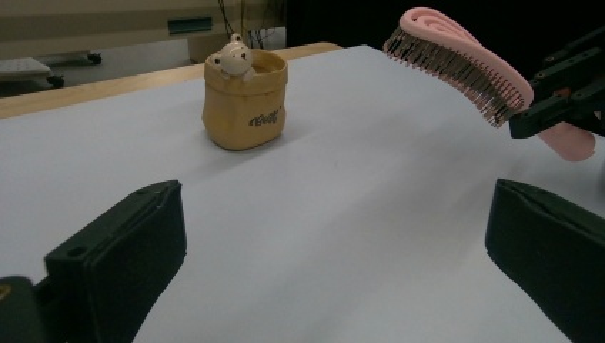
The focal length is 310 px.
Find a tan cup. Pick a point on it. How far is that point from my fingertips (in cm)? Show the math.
Where the fingertips would meet: pixel (329, 192), depth: about 11.4 cm
Tan cup: pixel (244, 110), depth: about 28.1 cm
Ahead = object depth - fingertip depth = 28.1 - 11.4 = 16.7 cm
Right of the fingertips: about -6.2 cm
Down from the fingertips: about -6.3 cm
Distance = sqrt(ahead^2 + right^2 + down^2) = sqrt(16.7^2 + (-6.2)^2 + (-6.3)^2) = 18.9 cm
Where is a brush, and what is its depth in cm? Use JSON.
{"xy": [431, 45], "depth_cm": 20.6}
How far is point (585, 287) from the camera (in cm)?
6.4
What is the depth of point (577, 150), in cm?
27.9
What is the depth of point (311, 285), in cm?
20.5
